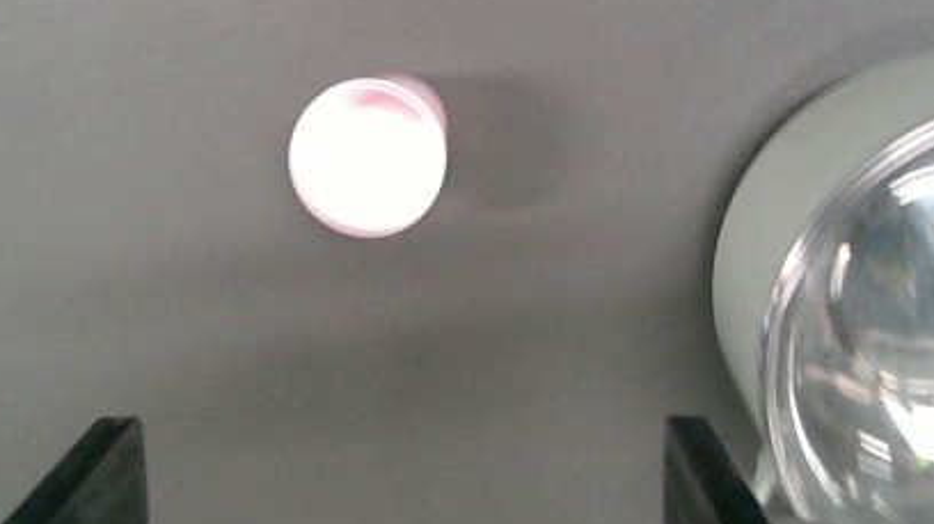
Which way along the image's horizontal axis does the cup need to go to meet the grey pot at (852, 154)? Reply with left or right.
right

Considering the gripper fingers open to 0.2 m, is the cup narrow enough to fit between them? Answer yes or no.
Yes.

